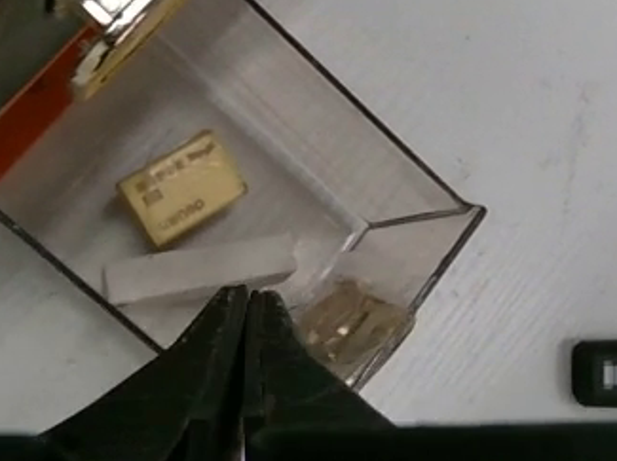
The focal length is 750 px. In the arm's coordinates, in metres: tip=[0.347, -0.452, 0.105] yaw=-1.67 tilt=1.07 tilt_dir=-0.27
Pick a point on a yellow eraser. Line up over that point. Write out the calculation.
Yellow eraser: at (194, 183)
Going straight down, the gripper lands at: (171, 316)
Gap right in the image ≈ 0.002 m
Gap up in the image ≈ 0.037 m
Image right, in the arm's axes = (cos(yaw), sin(yaw)) = (cos(-1.67), sin(-1.67)) = (-0.099, -0.995)
Image up, in the arm's axes = (-sin(yaw), cos(yaw)) = (0.995, -0.099)
Move = gap right × image right + gap up × image up = 0.002 × (-0.099, -0.995) + 0.037 × (0.995, -0.099) = (0.037, -0.006) m
Target = tip + move = (0.347, -0.452) + (0.037, -0.006) = (0.384, -0.458) m
Distance to move = √(0.037² + (-0.006)²) = 0.037 m
Already lined up (within 0.02 m)? 0.037 ≥ 0.02, so no
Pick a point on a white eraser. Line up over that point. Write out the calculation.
White eraser: at (261, 260)
Going straight down, the gripper lands at: (171, 316)
Gap right in the image ≈ 0.024 m
Gap up in the image ≈ 0.017 m
Image right, in the arm's axes = (cos(yaw), sin(yaw)) = (cos(-1.67), sin(-1.67)) = (-0.099, -0.995)
Image up, in the arm's axes = (-sin(yaw), cos(yaw)) = (0.995, -0.099)
Move = gap right × image right + gap up × image up = 0.024 × (-0.099, -0.995) + 0.017 × (0.995, -0.099) = (0.015, -0.026) m
Target = tip + move = (0.347, -0.452) + (0.015, -0.026) = (0.362, -0.478) m
Distance to move = √(0.015² + (-0.026)²) = 0.030 m
Already lined up (within 0.02 m)? 0.030 ≥ 0.02, so no
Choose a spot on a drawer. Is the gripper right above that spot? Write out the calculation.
Drawer: at (371, 222)
Going straight down, the gripper lands at: (171, 316)
Gap right in the image ≈ 0.068 m
Gap up in the image ≈ 0.032 m
Image right, in the arm's axes = (cos(yaw), sin(yaw)) = (cos(-1.67), sin(-1.67)) = (-0.099, -0.995)
Image up, in the arm's axes = (-sin(yaw), cos(yaw)) = (0.995, -0.099)
Move = gap right × image right + gap up × image up = 0.068 × (-0.099, -0.995) + 0.032 × (0.995, -0.099) = (0.025, -0.071) m
Target = tip + move = (0.347, -0.452) + (0.025, -0.071) = (0.372, -0.523) m
Distance to move = √(0.025² + (-0.071)²) = 0.075 m
Lined up (within 0.02 m)? 0.075 ≥ 0.02, so no
